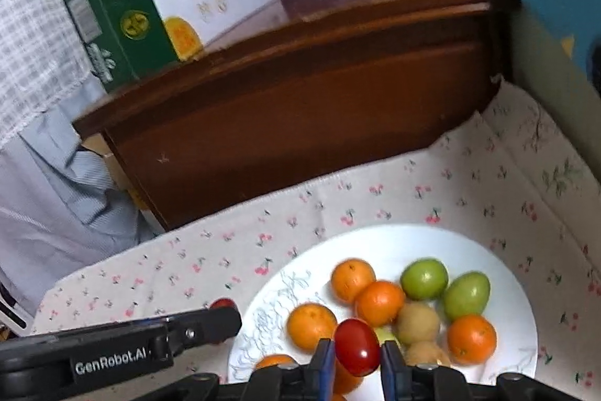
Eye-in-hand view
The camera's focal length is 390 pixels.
Can you estimate how wide the green fruit near (x=423, y=279) actually is (meters)? 0.031
What's the depth of the wooden headboard near (x=344, y=76) in this frame (meters)? 0.342
How far would I have to move to get from the wooden headboard near (x=344, y=76) to the green fruit near (x=423, y=279) in a straight line (meters)? 0.213
